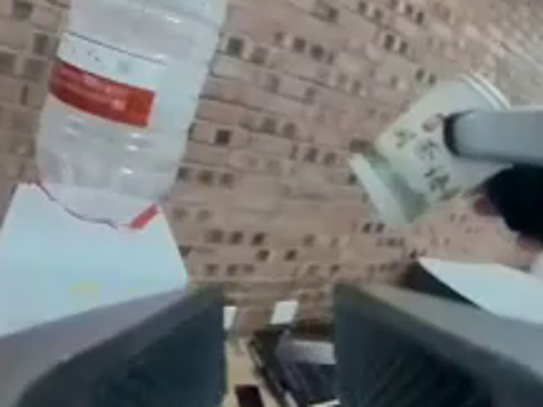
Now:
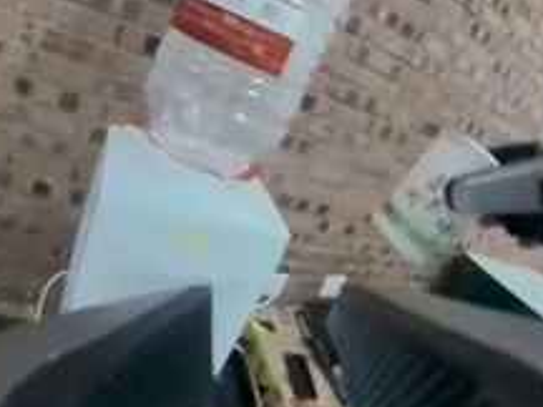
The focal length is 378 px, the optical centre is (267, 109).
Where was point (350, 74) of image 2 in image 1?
[263, 103]
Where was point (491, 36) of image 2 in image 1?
[408, 45]
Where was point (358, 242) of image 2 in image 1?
[302, 265]
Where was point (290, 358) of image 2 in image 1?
[241, 389]
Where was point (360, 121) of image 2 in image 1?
[282, 147]
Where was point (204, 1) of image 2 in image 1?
[68, 64]
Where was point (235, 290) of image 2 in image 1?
hidden
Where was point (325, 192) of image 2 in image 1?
[258, 221]
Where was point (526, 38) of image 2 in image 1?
[448, 42]
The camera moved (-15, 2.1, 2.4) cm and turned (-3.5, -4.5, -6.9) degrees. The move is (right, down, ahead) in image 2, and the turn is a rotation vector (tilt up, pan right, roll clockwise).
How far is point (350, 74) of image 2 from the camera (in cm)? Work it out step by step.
In image 1: (263, 103)
Lens distortion: small
With the camera's turn undone = (263, 103) rotated by (3.5, 4.5, 6.9) degrees = (295, 81)
Shift in x = 295 − 350 = -55 px
Pixels from centre = 295 − 267 = 28 px
Depth = (focal length × move right − pixels from centre × move ahead) ÷ shift = (378 × (-15) − 28 × 2.4) ÷ (-55) = (-5670 − 67.2) ÷ (-55) = -5737.2 ÷ (-55) = 104.3 cm
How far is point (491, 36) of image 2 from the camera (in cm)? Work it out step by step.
In image 1: (408, 45)
Lens distortion: too large to triangulate
Depth by eye ≈ 117.7 cm
